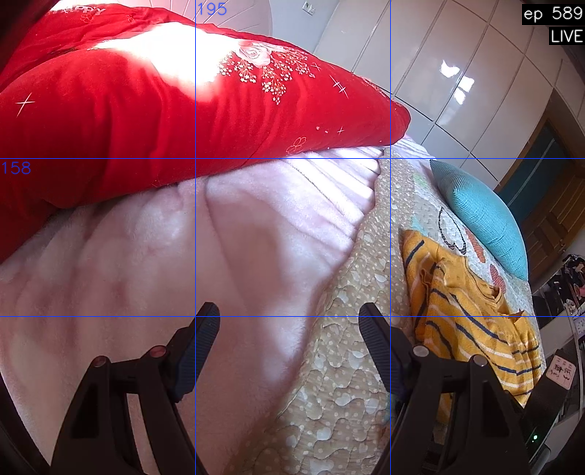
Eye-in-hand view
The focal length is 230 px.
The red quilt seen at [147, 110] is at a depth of 120 mm.
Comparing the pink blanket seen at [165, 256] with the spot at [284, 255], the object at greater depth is the spot at [284, 255].
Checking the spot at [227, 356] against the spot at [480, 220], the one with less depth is the spot at [227, 356].
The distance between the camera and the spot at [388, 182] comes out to 408 mm.
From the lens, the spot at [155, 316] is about 131 mm away.
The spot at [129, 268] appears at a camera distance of 143 mm.
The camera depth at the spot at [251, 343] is 144 mm.
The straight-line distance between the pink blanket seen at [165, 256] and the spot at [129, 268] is 33 mm.
